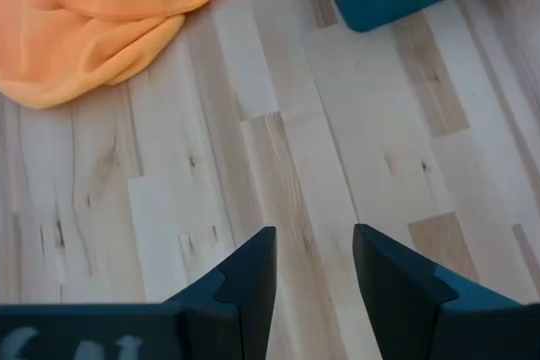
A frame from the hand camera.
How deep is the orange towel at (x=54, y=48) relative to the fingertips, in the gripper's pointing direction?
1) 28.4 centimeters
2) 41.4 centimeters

1) 28.4 centimeters

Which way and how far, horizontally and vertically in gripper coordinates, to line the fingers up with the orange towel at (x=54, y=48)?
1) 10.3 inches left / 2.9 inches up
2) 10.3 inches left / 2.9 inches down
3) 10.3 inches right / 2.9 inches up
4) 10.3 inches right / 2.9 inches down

1) 10.3 inches left / 2.9 inches up

